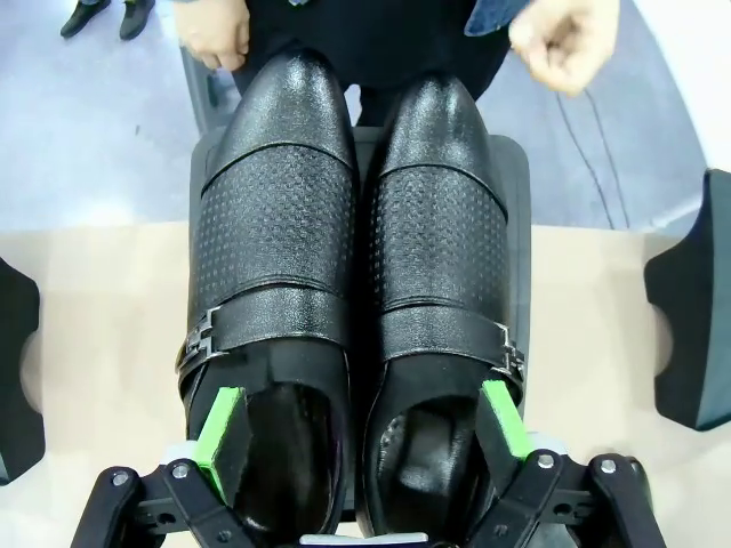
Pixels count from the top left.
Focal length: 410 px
### Check whether the distance from the camera to the surface at (513,70) exceeds 3 metres. Format: JSON
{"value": false}

### i need the depth for the surface at (127,301)
(Unit: metres) Format: JSON
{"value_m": 0.322}

### What's the camera's distance to the surface at (436,198) in metres? Format: JSON
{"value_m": 0.180}

### Compare the depth of the surface at (617,152) and the surface at (218,210). Which is farther? Format: JSON
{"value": "surface at (617,152)"}

### Looking at this photo, what's the depth of the surface at (366,168) in metres? Format: JSON
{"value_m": 0.242}

### Estimate the camera's range to the surface at (25,110). (Unit: metres) Format: JSON
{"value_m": 1.263}

